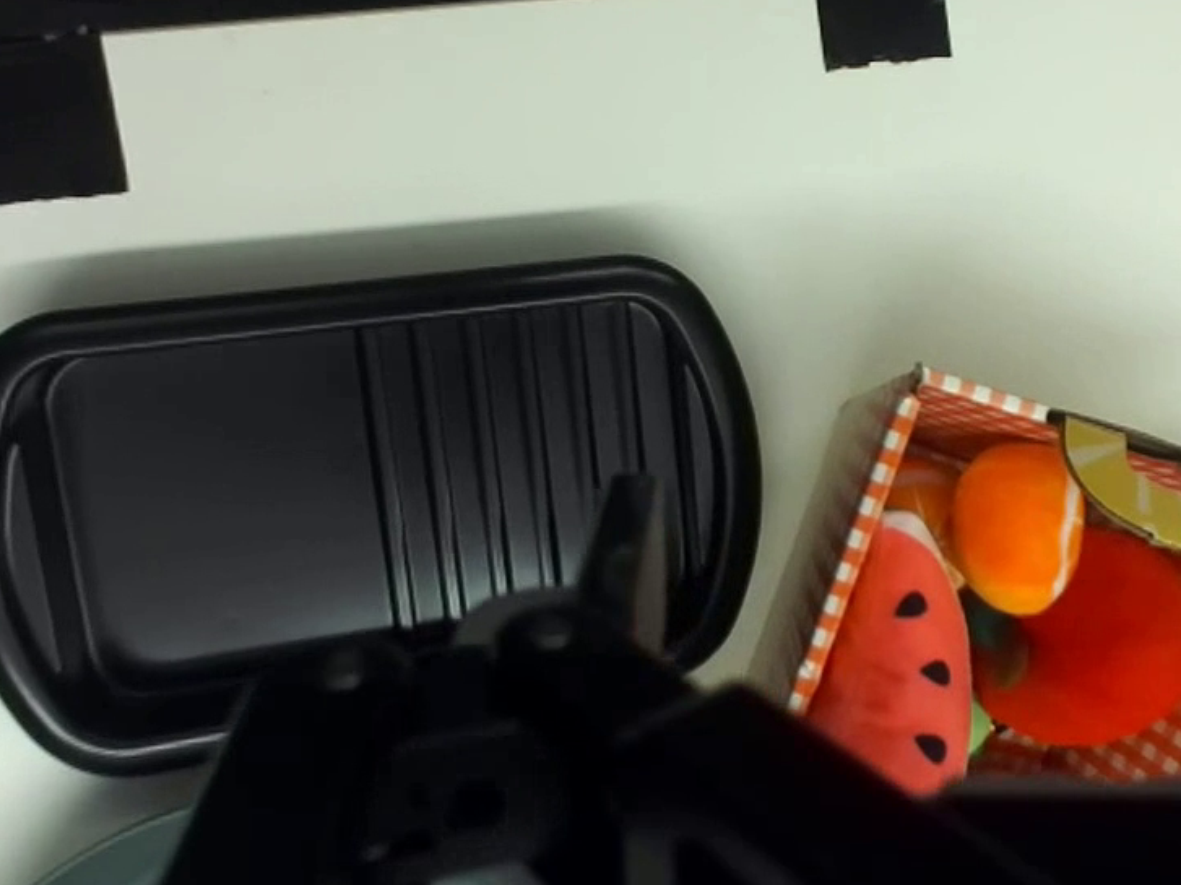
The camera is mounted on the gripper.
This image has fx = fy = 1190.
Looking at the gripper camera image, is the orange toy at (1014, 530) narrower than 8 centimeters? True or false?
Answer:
True.
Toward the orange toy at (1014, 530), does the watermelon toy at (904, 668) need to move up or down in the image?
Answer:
up
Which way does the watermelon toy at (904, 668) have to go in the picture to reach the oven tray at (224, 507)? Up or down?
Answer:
up
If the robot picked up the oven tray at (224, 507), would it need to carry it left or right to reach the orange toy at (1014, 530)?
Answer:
right
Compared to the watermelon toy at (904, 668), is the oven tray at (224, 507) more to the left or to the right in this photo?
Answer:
left
